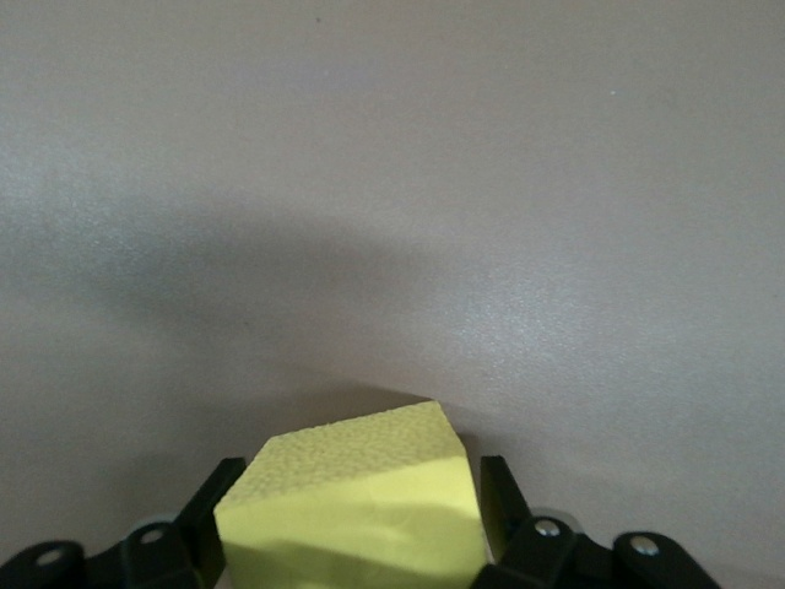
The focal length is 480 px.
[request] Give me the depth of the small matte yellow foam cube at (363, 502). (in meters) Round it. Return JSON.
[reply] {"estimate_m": 0.11}
